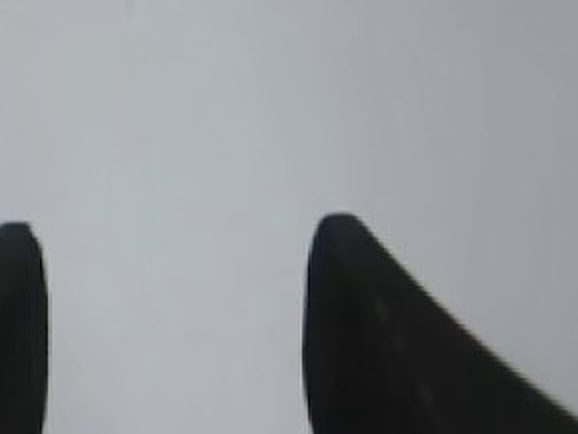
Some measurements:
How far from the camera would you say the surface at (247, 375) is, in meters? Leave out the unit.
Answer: 0.313
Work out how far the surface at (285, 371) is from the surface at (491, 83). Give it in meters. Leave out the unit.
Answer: 0.133
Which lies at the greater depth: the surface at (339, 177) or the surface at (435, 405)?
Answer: surface at (339, 177)
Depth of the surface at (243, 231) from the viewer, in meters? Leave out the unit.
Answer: 0.333
